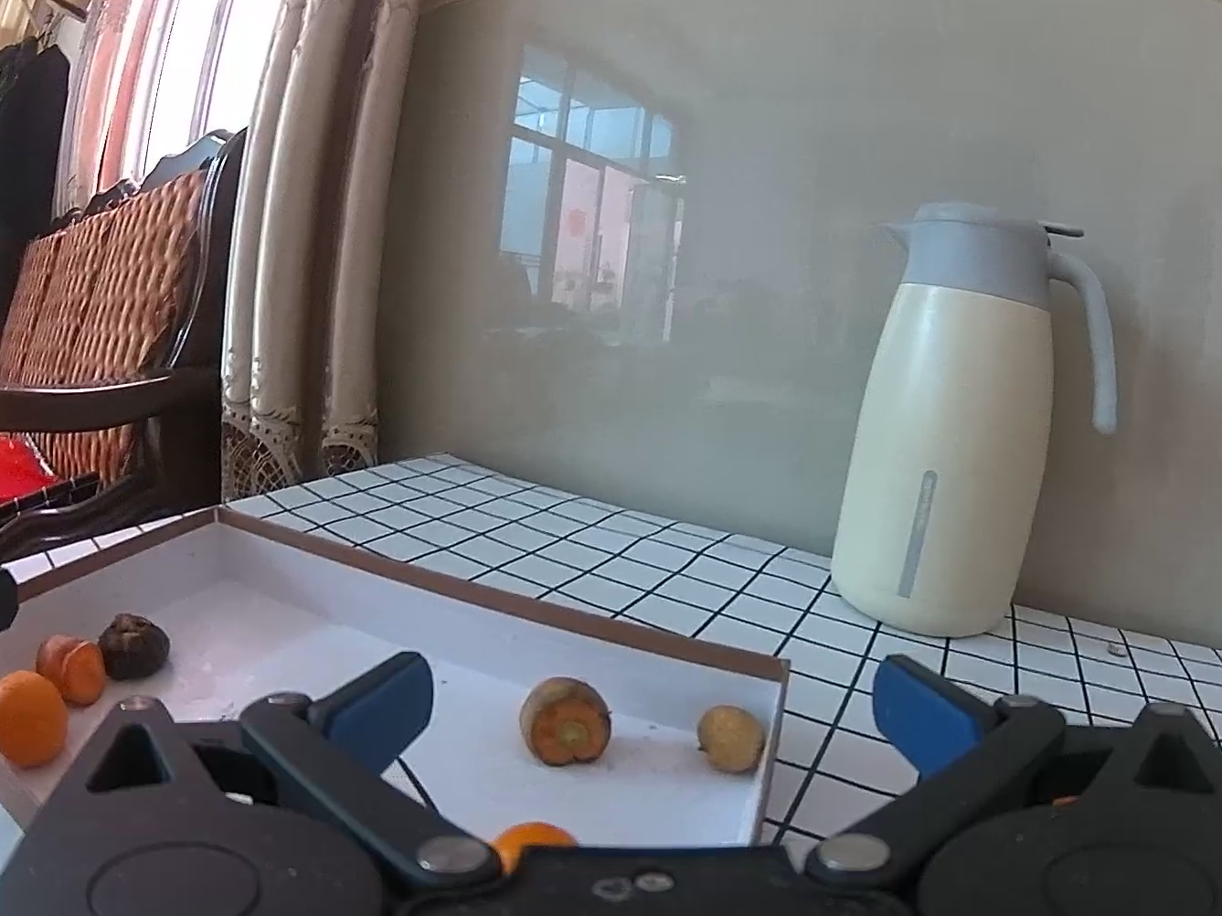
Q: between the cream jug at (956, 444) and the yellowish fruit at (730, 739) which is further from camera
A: the cream jug
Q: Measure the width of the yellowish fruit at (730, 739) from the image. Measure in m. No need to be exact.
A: 0.03 m
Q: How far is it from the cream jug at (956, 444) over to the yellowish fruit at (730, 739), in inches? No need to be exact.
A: 9 in
